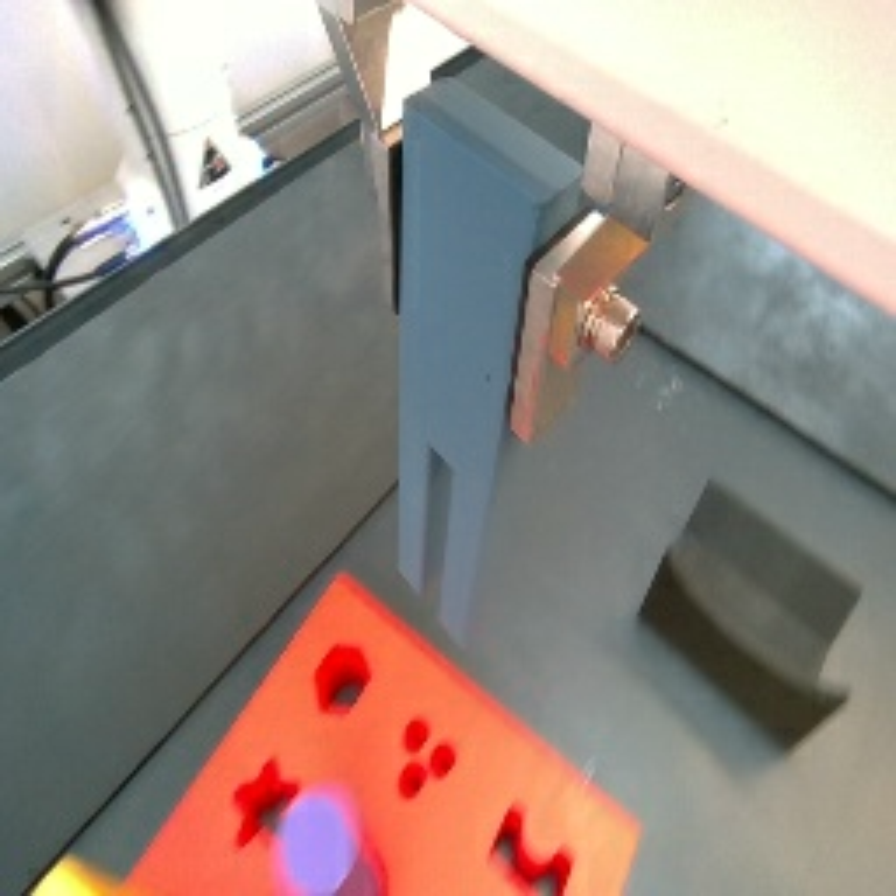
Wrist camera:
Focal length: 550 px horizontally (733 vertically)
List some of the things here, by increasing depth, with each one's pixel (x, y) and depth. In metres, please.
1. purple cylinder: [316, 848], 0.223 m
2. red shape sorter board: [453, 796], 0.324 m
3. dark gray curved block: [736, 596], 0.432 m

